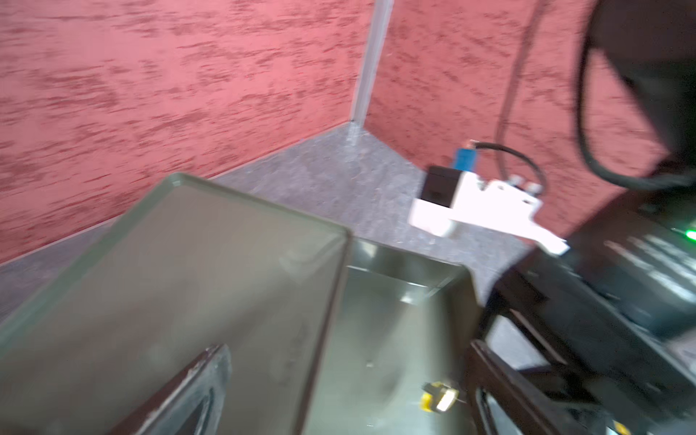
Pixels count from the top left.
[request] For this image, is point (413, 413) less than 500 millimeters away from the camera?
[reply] yes
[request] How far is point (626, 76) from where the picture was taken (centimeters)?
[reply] Close to 7.4 centimeters.
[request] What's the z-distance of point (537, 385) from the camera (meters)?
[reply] Roughly 0.133 meters from the viewpoint.
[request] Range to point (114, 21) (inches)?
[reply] About 12.7 inches from the camera.
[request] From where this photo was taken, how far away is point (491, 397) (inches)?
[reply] Somewhere near 3.2 inches.
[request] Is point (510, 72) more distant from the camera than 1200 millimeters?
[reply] no
